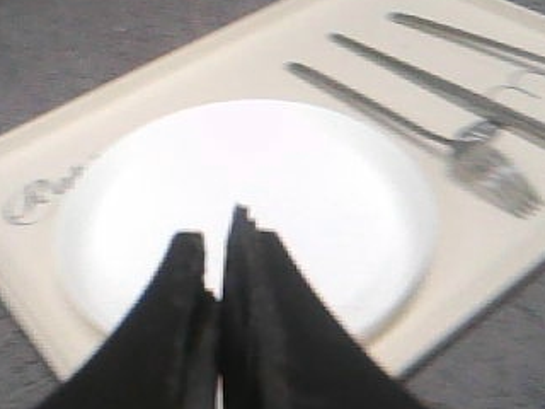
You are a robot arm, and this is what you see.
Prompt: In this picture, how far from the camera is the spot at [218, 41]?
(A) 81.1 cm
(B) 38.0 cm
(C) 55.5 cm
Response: C

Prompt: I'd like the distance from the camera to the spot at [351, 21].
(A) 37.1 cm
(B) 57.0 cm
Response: B

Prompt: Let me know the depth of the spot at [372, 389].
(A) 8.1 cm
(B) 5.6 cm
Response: A

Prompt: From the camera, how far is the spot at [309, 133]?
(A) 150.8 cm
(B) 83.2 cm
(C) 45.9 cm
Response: C

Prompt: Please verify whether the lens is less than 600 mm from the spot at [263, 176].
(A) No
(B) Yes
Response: B

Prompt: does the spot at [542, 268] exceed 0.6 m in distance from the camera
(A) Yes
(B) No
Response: B

